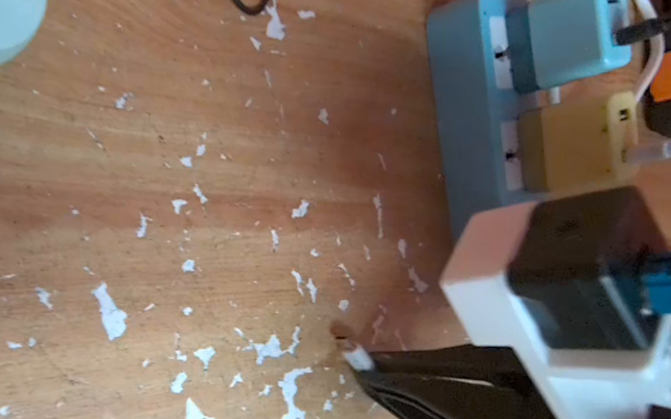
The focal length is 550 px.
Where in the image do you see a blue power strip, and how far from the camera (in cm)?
(465, 100), 32.6 cm

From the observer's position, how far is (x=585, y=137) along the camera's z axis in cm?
31.1

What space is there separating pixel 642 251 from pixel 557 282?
0.85 inches

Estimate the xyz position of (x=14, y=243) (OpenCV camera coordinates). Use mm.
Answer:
(-107, 9, 167)

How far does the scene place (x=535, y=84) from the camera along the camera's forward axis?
0.324m

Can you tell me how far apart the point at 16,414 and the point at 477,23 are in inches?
10.84

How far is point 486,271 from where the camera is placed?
0.558 ft

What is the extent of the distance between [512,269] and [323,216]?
0.118 meters

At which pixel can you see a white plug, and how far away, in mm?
(350, 356), 269 mm

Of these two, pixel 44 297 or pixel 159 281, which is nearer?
pixel 44 297

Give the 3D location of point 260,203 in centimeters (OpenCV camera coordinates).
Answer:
(-3.4, -0.2, 24.4)

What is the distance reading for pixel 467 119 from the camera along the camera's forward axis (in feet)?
1.069

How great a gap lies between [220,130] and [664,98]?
41.8 centimetres

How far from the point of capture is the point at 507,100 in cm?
32.7

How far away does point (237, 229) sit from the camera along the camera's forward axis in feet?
0.768

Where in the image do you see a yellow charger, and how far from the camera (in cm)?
[576,154], 31.5 cm

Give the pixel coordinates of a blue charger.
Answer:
(568, 39)

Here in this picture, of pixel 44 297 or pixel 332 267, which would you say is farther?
pixel 332 267

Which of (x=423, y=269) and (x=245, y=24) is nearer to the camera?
(x=245, y=24)

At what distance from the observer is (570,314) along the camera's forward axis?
0.533 ft

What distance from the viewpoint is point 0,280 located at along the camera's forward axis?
0.162m
